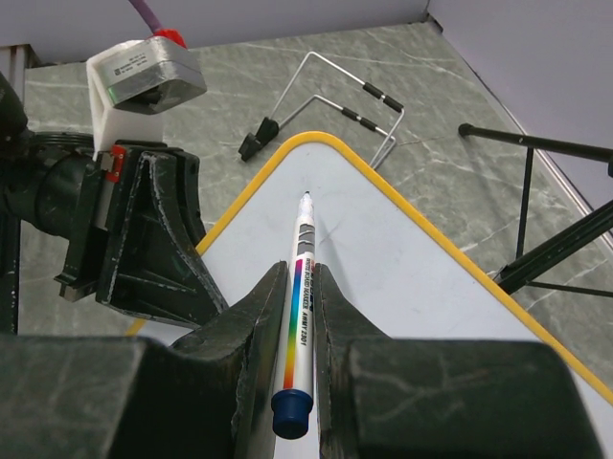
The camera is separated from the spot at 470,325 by 22.7 cm.
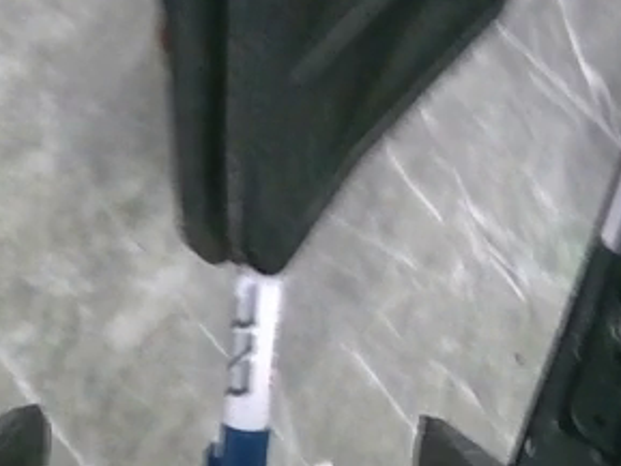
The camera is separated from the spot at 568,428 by 38.9 cm.
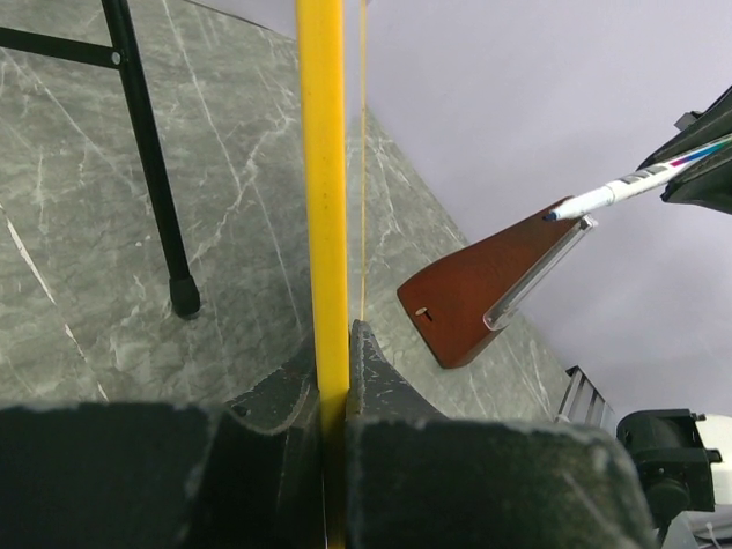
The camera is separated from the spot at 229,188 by 42.1 cm.
